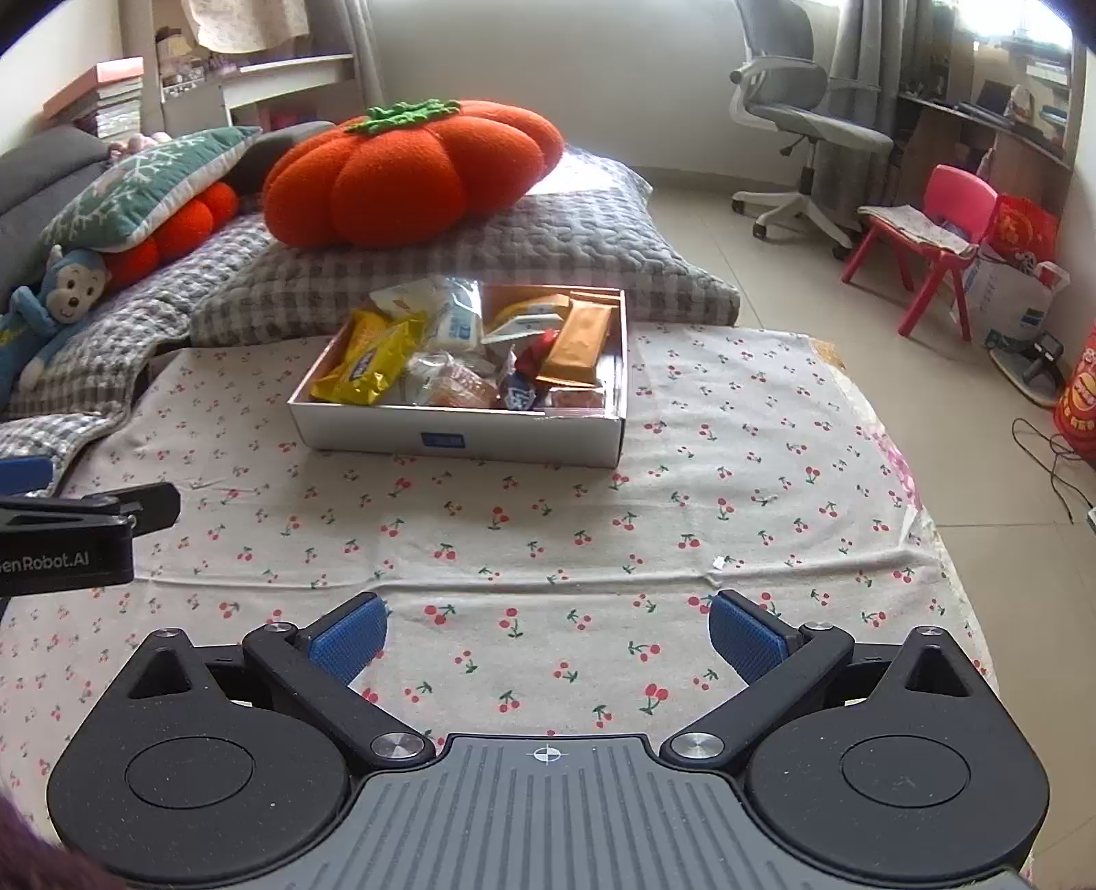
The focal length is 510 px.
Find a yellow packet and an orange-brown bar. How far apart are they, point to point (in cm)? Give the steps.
Yellow packet: pixel (370, 357), depth ≈ 35.7 cm
Orange-brown bar: pixel (579, 343), depth ≈ 35.8 cm
Offset across the image ≈ 15.4 cm
Depth offset = 35.8 − 35.7 = 0.1 cm
Total distance = √(offset across the image² + depth offset²) = √(15.4² + 0.1²) = 15.4 cm
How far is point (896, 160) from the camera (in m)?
1.443
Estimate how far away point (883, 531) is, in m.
0.309
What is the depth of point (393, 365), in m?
0.354
